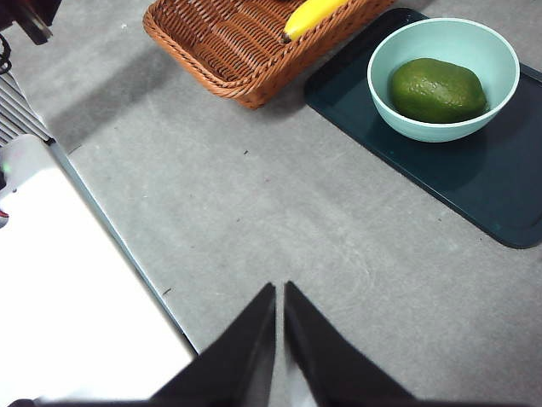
What's the depth of the teal bowl in this frame?
=> The depth is 0.357 m.
Give the pixel coordinates of a dark tray.
=> (475, 187)
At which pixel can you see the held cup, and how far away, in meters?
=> I can't find the held cup in this picture.
how far the bare grey tabletop located at (279, 213) from the surface at (469, 52)
=> Approximately 0.229 m.
